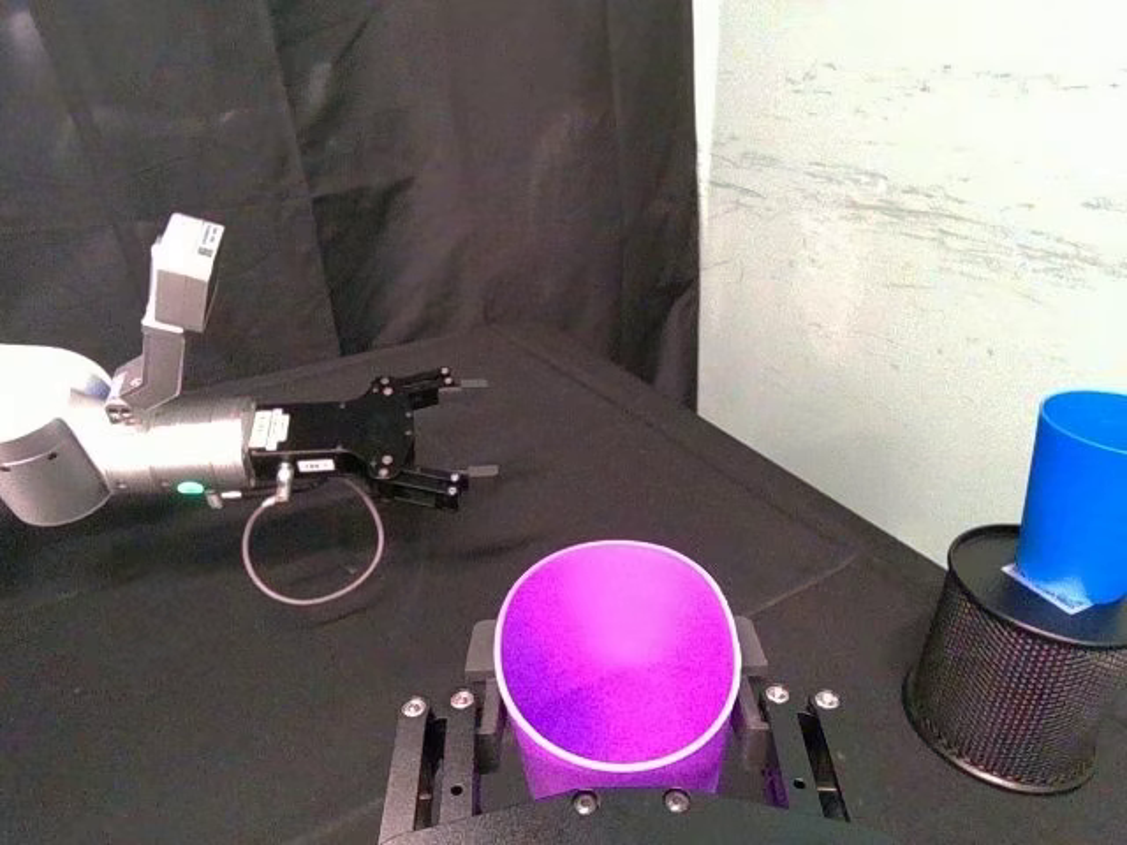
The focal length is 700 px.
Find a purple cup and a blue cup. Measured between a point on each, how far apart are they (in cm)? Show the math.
Purple cup: pixel (617, 646), depth ≈ 17.4 cm
Blue cup: pixel (1075, 520), depth ≈ 29.3 cm
Offset in the image plane ≈ 20.5 cm
Depth offset = 29.3 - 17.4 = 11.9 cm
Straight-line distance = sqrt(offset in the image plane^2 + depth offset^2) = sqrt(20.5^2 + 11.9^2) = 23.7 cm
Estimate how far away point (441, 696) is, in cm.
39.5
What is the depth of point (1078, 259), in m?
0.58
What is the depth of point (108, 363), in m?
0.75
